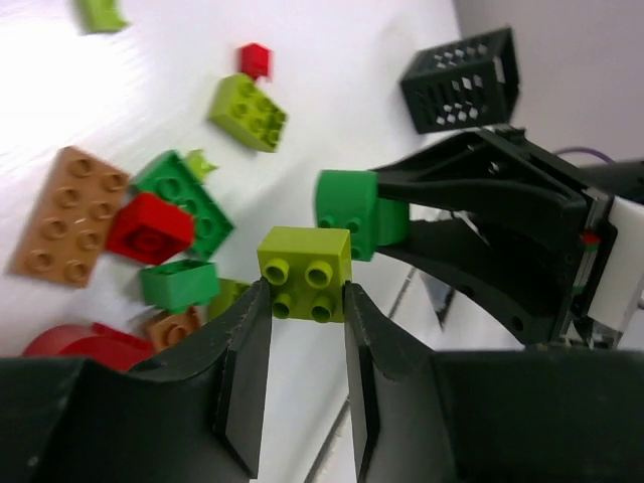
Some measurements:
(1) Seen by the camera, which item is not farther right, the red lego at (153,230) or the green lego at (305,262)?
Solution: The red lego.
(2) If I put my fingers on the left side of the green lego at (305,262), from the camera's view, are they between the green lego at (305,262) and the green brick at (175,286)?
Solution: Yes.
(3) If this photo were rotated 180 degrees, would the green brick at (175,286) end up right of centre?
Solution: Yes.
